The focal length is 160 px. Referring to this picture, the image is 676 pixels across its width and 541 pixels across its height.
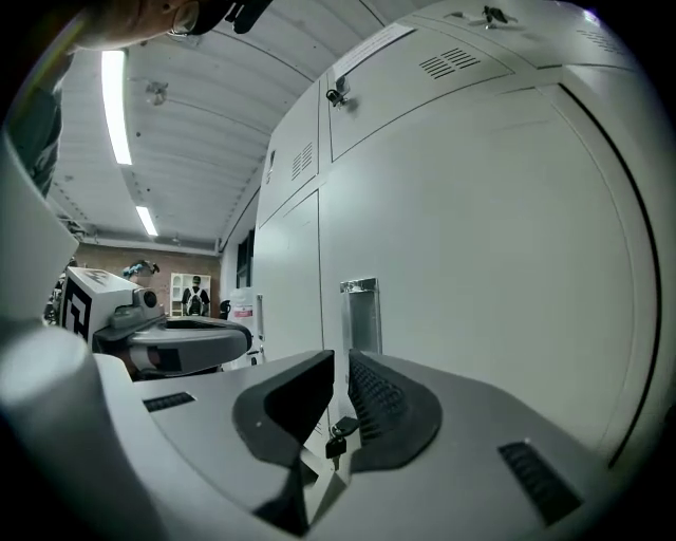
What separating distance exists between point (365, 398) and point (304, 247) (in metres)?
0.196

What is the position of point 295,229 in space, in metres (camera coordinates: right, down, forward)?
(-0.074, -0.067, 0.252)

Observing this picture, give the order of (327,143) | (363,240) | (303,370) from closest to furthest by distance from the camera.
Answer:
(303,370) → (363,240) → (327,143)

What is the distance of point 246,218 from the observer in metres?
2.469

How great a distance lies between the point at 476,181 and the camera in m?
0.085

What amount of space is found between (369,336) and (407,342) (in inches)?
1.39

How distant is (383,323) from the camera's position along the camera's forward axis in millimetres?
128

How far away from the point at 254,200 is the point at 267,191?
2139 millimetres

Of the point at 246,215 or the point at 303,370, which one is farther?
the point at 246,215

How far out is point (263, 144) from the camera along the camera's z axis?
1394mm

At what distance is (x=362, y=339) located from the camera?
0.140 m

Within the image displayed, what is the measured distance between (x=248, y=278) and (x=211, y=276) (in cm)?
193.9

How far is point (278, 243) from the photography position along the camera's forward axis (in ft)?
0.966

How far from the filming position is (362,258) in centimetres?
15.2

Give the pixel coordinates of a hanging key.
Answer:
(335,439)

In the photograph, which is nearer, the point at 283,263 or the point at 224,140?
the point at 283,263

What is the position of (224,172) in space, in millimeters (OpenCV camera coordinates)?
(-1536, -1299, 1645)

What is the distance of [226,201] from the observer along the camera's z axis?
225.8 cm
